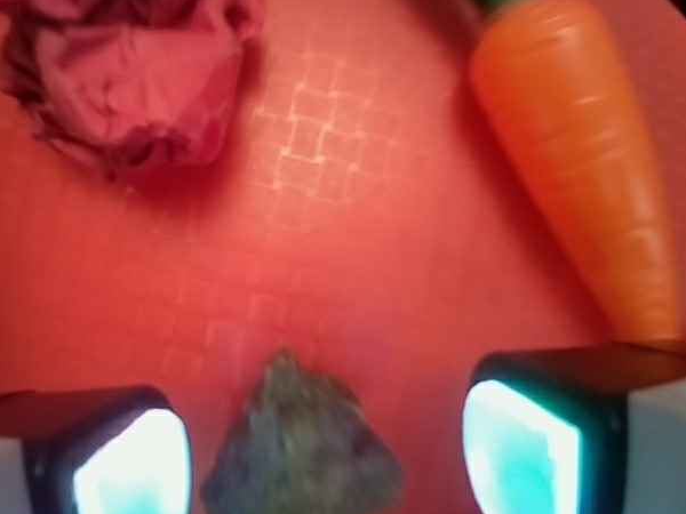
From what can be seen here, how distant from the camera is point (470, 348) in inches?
3.39

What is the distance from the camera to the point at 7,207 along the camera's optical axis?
0.08 m

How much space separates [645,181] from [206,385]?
100 mm

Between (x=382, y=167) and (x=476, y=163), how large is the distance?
0.02 m

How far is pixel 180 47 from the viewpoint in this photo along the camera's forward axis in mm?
65

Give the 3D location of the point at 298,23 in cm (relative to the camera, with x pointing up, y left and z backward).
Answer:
(5.4, 1.0, -8.4)

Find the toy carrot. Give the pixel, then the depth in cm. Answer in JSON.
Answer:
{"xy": [580, 149], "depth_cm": 7.3}

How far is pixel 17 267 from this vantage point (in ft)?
0.25

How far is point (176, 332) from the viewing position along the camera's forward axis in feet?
0.26

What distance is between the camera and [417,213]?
8.6 cm

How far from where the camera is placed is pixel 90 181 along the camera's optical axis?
78mm

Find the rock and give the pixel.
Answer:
(301, 451)

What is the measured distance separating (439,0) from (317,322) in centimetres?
8.1

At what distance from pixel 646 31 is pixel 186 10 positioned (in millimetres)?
116

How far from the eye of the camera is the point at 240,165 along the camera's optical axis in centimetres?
8.2

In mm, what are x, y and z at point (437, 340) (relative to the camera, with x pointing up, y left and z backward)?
(-19, -21, -86)
